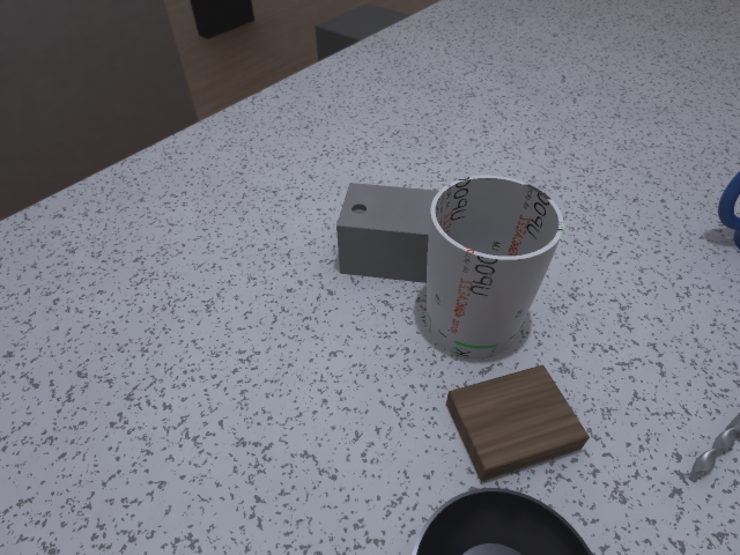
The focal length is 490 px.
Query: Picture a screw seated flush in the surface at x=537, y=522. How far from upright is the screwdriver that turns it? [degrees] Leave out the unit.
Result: 53
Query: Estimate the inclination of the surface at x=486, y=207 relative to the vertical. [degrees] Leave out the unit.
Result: 2
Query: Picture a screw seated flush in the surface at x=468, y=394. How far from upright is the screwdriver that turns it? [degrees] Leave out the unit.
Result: 0
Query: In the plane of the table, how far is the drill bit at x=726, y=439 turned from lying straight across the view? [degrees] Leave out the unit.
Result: 36
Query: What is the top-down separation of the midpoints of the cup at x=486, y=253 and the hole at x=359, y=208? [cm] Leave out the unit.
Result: 10.1
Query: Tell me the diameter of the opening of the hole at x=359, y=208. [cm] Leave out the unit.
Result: 1.1
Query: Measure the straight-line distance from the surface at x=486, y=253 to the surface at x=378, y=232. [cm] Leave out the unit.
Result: 7.5
